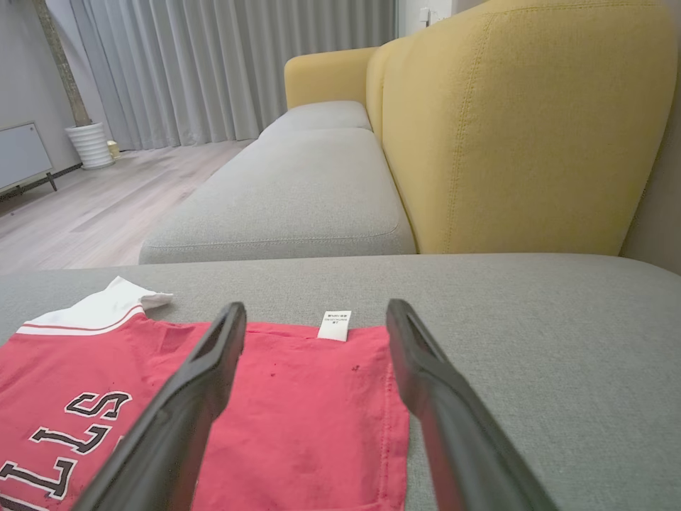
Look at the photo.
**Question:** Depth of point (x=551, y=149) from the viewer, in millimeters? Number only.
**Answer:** 512

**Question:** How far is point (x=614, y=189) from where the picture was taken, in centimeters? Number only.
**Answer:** 54.0

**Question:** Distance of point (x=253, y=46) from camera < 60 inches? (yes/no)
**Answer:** No.

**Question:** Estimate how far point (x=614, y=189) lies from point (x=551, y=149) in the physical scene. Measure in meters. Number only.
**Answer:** 0.123

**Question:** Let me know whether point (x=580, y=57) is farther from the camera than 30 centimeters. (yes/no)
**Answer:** Yes.

